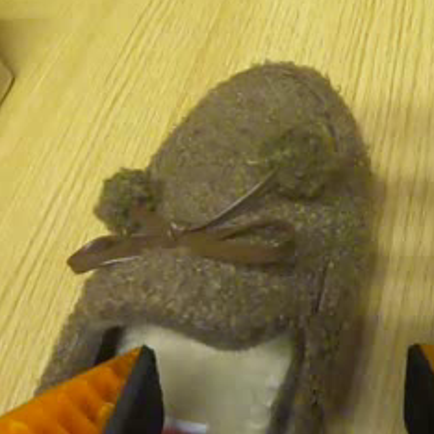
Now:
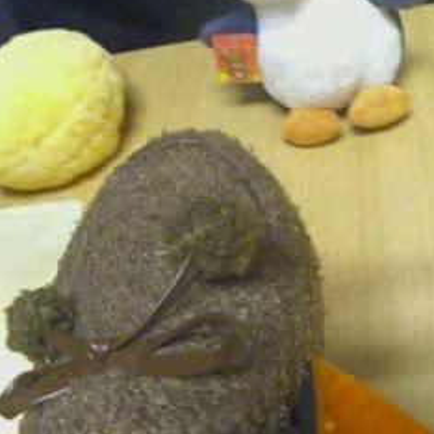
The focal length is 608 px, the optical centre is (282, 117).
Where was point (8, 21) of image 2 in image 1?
out of view
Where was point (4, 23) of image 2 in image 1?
out of view
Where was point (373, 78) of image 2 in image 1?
out of view
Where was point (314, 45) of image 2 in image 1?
out of view
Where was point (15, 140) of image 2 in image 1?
out of view
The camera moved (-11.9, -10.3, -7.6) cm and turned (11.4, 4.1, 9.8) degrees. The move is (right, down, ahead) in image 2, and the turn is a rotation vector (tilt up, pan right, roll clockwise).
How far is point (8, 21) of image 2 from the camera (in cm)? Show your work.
Same point in image 1: out of view, so can't triangulate
Depth ≈ 90.1 cm
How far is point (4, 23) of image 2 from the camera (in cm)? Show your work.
Same point in image 1: out of view, so can't triangulate
Depth ≈ 90.6 cm
